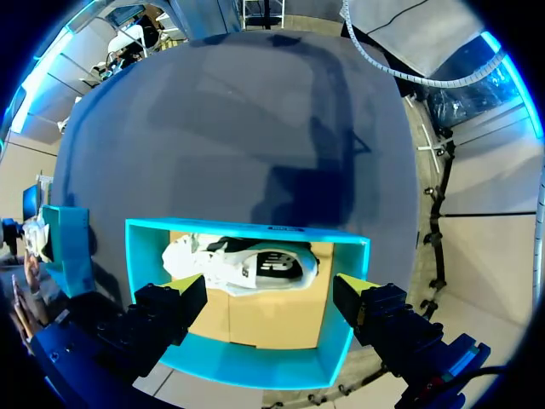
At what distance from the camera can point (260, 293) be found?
1.140 ft

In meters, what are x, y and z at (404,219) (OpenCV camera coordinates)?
(0.317, 0.026, 0.346)

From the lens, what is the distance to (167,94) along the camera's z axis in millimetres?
384

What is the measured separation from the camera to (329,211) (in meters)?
0.354

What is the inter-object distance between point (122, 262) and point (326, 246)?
0.546 meters

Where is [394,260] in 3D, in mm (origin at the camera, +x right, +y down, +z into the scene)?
(293, 123, 343)

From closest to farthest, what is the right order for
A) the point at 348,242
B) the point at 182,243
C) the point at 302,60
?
the point at 348,242
the point at 182,243
the point at 302,60

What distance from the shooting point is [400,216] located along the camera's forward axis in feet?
1.136

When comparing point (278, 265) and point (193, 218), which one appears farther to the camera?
point (193, 218)

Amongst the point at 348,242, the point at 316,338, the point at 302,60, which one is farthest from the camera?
the point at 302,60

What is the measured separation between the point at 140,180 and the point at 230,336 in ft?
1.479

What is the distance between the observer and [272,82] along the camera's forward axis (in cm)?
37.1

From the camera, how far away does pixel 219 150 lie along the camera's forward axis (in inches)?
14.49

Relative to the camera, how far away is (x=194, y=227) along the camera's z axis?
224 millimetres

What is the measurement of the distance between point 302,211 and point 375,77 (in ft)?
1.537

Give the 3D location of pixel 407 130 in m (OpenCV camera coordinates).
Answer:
(0.372, -0.212, 0.354)

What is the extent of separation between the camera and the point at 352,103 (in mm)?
362

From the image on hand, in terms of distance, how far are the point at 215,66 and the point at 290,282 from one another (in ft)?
1.867

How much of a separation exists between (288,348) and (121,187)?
610 millimetres

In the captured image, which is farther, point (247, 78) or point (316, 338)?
point (247, 78)

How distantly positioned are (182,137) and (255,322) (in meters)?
0.462

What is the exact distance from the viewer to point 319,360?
285 mm

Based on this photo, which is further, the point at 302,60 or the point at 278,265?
the point at 302,60
